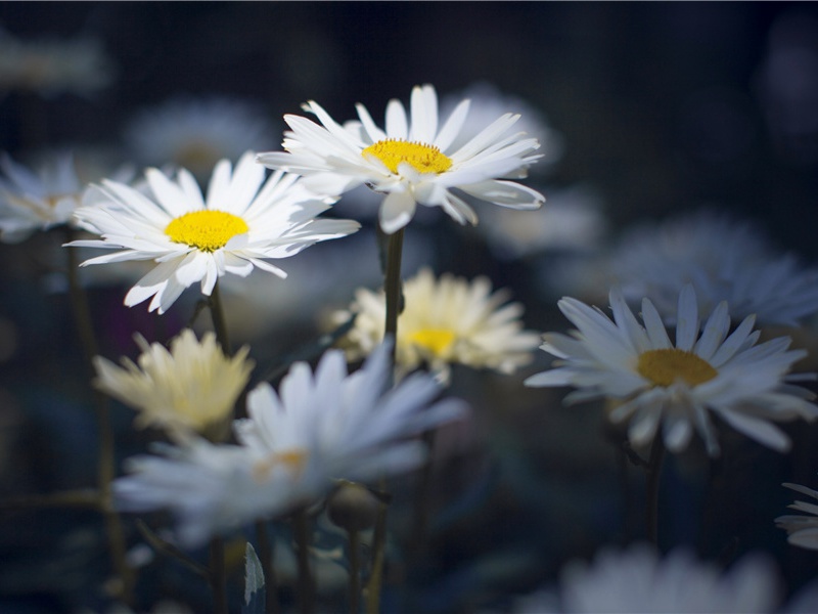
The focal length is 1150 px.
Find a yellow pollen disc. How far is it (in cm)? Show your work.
Location: (409, 156)
Opposite edges: (361, 151), (451, 163)
Span in the image = √((451 - 361)² + (163 - 151)²) = 91 px
Actual span ≈ 2.4 cm
Depth = focal length × actual span / span in the image = 1150 × 2.4 / 91 = 30.3 cm
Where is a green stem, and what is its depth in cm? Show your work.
Location: (104, 434)
Opposite edges: (71, 231), (129, 603)
Span in the image = √((129 - 71)² + (603 - 231)²) = 376 px
Actual span ≈ 11.3 cm
Depth = focal length × actual span / span in the image = 1150 × 11.3 / 376 = 34.6 cm
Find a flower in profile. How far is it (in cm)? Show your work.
Location: (291, 445)
Opposite edges: (123, 510), (439, 390)
Span in the image = √((439 - 123)² + (510 - 390)²) = 338 px
Actual span ≈ 7.0 cm
Depth = focal length × actual span / span in the image = 1150 × 7.0 / 338 = 23.8 cm
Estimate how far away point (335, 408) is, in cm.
24.7
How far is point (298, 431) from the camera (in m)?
0.25
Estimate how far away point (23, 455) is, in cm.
46.3
